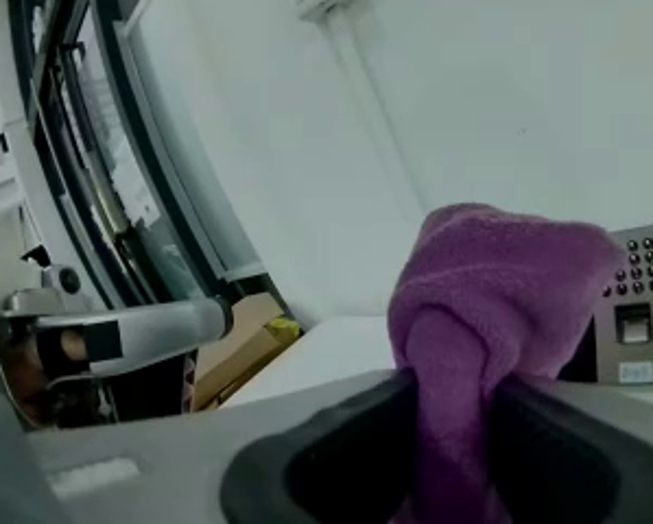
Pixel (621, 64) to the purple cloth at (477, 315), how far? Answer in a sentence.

The vector from pixel (621, 64) to the purple cloth at (477, 315) has a length of 34.8cm.

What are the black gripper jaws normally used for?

They are used for grasping and holding objects.

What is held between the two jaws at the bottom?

Cloth

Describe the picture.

A gripper with black jaws holds a purple cloth in front of a pale wall, with a silver robot arm, a dark-framed window or door and a cardboard box to the left.

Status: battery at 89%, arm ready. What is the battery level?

The battery level is 89%.

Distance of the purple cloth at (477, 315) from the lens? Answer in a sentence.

The distance from the camera to the purple cloth at (477, 315) comes out to 9.1cm.

